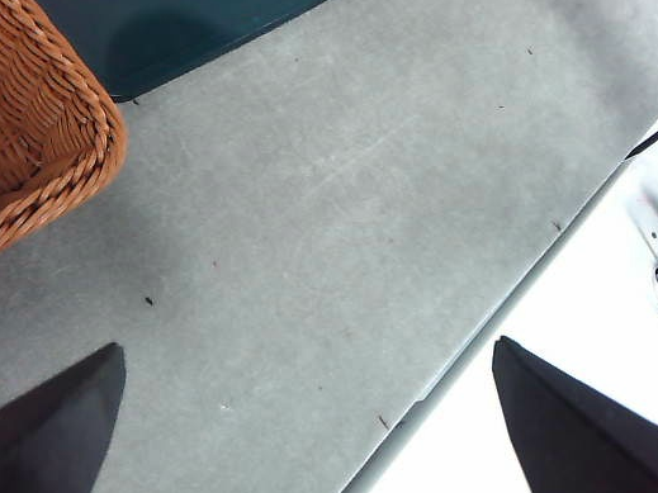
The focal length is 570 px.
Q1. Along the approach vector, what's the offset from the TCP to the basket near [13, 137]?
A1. 0.201 m from the fingertips.

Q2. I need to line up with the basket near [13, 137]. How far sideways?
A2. My estimate is 0.161 m left.

